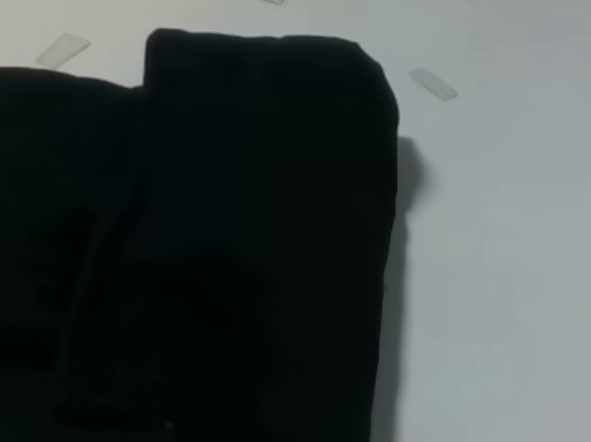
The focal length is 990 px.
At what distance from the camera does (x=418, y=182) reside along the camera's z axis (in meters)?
0.496

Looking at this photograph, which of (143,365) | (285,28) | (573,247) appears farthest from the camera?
(285,28)

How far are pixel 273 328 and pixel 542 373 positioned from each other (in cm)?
11.8

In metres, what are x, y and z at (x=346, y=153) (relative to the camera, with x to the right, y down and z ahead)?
(0.023, -0.031, 0.454)

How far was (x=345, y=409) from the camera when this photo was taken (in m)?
0.377

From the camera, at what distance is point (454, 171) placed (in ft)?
1.647

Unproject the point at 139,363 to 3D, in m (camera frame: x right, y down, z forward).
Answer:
(-0.059, 0.055, 0.387)

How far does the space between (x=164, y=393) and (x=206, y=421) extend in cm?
1.9

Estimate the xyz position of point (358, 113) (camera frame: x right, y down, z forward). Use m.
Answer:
(0.029, -0.050, 0.463)

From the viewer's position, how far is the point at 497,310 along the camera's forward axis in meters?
0.440

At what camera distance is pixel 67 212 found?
1.397 ft

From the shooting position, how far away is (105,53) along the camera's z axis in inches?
21.84

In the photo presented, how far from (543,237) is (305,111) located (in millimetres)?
129

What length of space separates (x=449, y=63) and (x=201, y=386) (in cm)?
26.6

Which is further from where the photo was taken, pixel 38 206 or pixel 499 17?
pixel 499 17

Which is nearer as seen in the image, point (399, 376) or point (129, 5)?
point (399, 376)

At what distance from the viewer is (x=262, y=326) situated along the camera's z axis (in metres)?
0.391

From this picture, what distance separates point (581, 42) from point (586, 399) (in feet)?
0.830

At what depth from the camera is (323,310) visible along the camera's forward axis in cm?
40.0

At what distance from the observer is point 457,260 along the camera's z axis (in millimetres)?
460

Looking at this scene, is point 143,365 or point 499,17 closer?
point 143,365

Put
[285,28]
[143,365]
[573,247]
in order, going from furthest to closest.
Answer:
[285,28]
[573,247]
[143,365]

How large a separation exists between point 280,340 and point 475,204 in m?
0.147
